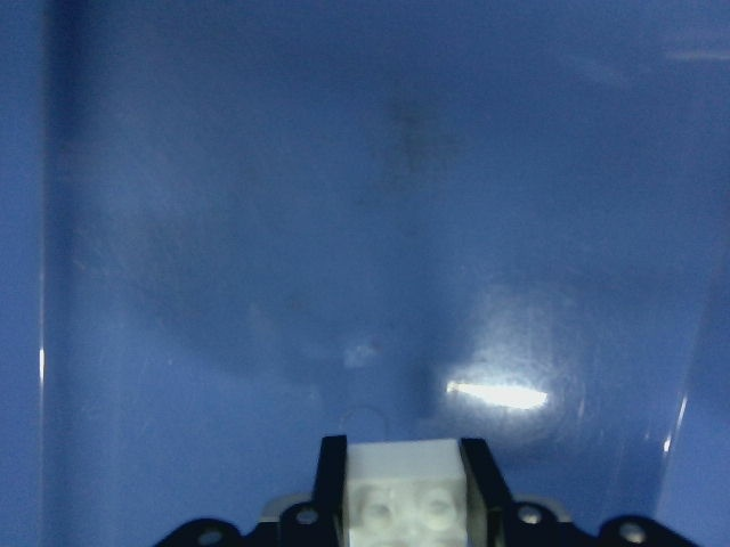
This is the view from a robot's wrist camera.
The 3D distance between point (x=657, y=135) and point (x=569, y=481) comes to 12.3 cm.
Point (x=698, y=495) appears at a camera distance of 17.7 cm.
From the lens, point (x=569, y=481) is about 19.1 cm away.
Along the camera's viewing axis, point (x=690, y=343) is 18.0 cm out.
